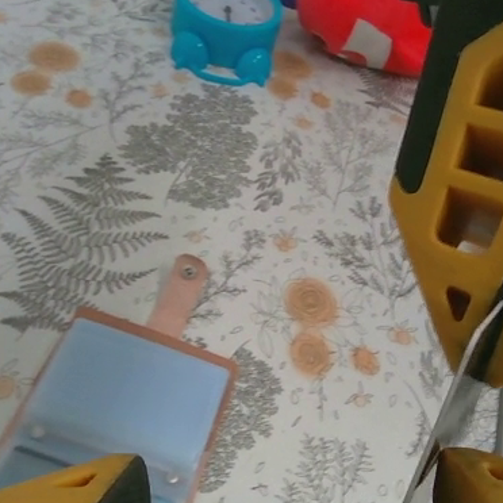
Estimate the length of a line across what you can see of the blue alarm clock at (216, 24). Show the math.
Actual span ≈ 9.7 cm
Edges: (172, 16), (276, 36)
Span in pixels = √((276 - 172)² + (36 - 16)²) = 106 px
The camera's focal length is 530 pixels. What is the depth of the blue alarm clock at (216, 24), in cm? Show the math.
Depth = focal length × actual span / span in pixels = 530 × 9.7 / 106 = 48.5 cm
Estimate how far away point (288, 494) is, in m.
0.297
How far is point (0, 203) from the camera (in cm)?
35.3
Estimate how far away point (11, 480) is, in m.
0.255
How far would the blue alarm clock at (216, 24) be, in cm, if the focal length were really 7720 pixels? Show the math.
Depth = focal length × actual span / span in pixels = 7720 × 9.7 / 106 = 706.5 cm
